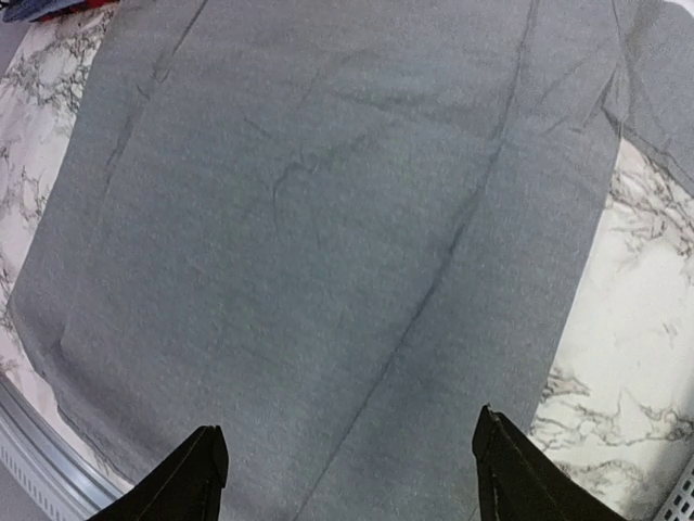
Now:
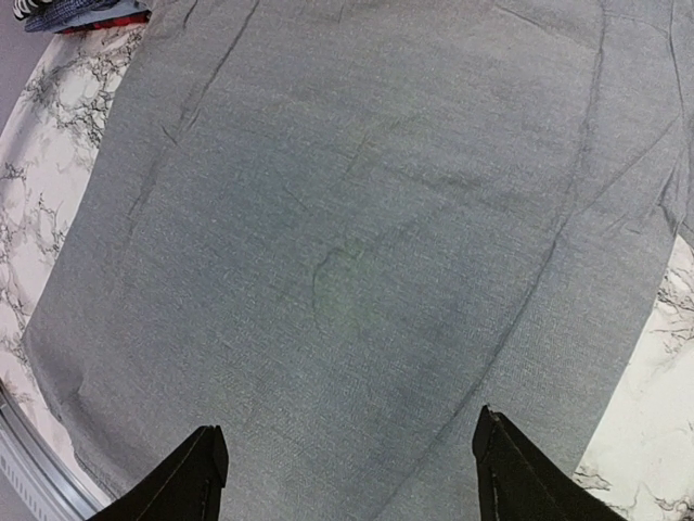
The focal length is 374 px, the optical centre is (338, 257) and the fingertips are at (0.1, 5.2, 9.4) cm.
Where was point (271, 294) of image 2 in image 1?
[236, 214]
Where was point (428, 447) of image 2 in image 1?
[395, 351]
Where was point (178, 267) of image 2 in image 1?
[151, 205]
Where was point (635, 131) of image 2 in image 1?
[572, 48]
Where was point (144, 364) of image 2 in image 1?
[121, 302]
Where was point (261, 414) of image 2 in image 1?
[231, 333]
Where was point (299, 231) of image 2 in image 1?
[260, 153]
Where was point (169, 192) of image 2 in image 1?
[143, 140]
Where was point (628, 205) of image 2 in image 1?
[568, 109]
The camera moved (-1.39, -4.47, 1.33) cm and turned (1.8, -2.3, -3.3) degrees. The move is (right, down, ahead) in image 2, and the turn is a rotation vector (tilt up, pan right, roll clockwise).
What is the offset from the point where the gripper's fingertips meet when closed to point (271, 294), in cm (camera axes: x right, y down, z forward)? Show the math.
Match in image 1: (236, 214)
Lens distortion: small
With the camera's turn undone = (236, 214) rotated by (-1.8, 2.3, 3.3) degrees = (255, 221)
Disparity in y = 221 − 294 = -73 px
Pixels from centre = 221 − 257 = -36 px
Depth = (focal length × move down − pixels from centre × move ahead) ÷ disparity = (374 × (-4.47) − (-36) × 1.33) ÷ (-73) = (-1671.78 − (-47.88)) ÷ (-73) = -1623.9 ÷ (-73) = 22.2 cm
Right of the camera = (x − centre x) × depth ÷ focal length = (271 − 338) × 22.2 ÷ 374 = -4.0 cm
Down from the camera = (y − centre y) × depth ÷ focal length = (294 − 257) × 22.2 ÷ 374 = 2.2 cm
Offset = (right, down, depth) − fingertips = (-4.0, 2.2, 22.2) − (0.1, 5.2, 9.4) = (-4.1, -3.0, 12.8) cm
Would the fingertips close on that exact spot? no
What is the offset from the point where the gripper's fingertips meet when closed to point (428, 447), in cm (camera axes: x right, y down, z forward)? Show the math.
Match in image 1: (395, 351)
Lens distortion: too large to triangulate
Depth ≈ 18.1 cm
Right of the camera ≈ 4.9 cm
Down from the camera ≈ 10.3 cm
Offset = (right, down, depth) − fingertips = (4.9, 10.3, 18.1) − (0.1, 5.2, 9.4) = (4.8, 5.1, 8.7) cm
Would the fingertips close on that exact spot? no
